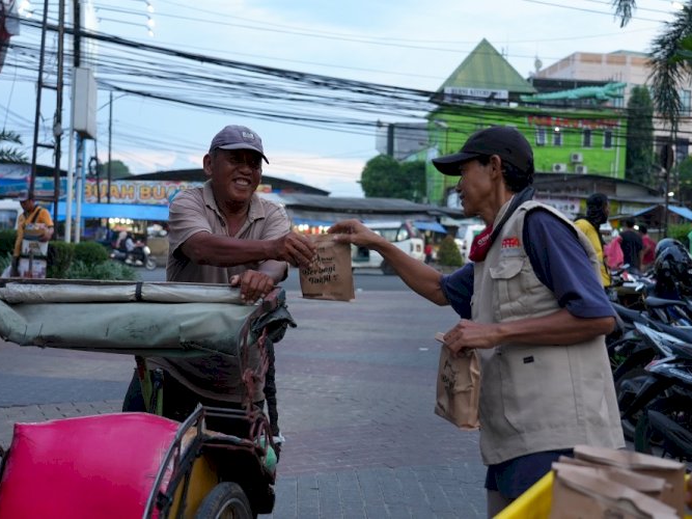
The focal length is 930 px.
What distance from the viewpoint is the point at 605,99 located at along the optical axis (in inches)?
2423

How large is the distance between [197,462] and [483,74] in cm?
6749

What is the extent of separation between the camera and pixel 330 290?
11.2 ft

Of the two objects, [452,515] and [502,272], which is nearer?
[502,272]

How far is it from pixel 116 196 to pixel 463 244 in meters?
22.9

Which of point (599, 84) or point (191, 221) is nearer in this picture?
point (191, 221)

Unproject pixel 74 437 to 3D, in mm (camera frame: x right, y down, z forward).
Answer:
(-867, 568, 2971)

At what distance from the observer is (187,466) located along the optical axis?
2912 millimetres

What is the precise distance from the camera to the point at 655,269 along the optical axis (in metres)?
7.78

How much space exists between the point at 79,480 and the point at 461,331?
4.17ft

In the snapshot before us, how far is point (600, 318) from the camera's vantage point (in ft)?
8.76

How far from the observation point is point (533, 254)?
2723 millimetres

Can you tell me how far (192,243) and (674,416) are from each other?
3668mm

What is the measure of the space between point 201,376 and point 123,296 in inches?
21.8

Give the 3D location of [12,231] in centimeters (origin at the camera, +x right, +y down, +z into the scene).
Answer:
(-733, -61, 2051)

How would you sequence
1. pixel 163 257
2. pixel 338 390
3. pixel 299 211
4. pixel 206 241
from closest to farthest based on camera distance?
pixel 206 241 → pixel 338 390 → pixel 163 257 → pixel 299 211

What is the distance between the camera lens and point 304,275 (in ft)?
11.3

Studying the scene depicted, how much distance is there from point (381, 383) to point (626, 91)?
72392 mm

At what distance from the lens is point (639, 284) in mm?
8580

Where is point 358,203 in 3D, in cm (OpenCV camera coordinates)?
(69, -309, 5156)

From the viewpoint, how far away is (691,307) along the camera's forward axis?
7.36 meters

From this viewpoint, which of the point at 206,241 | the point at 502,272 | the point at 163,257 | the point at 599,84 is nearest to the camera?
the point at 502,272

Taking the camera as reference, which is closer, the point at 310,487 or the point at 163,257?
the point at 310,487
